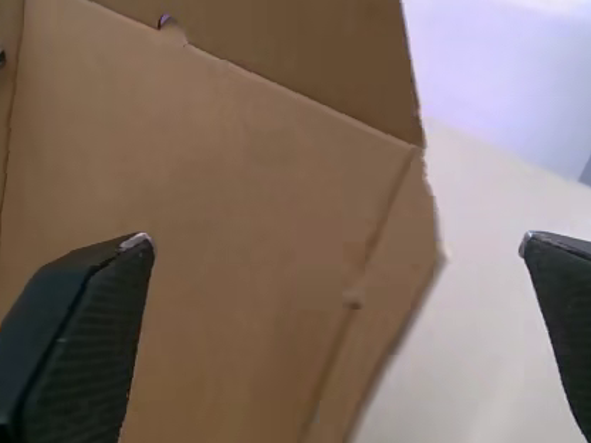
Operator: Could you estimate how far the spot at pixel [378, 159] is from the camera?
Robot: 134 mm
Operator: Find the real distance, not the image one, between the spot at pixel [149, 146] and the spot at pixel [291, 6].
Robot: 77 mm
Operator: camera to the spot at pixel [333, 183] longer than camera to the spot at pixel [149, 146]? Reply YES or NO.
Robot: NO
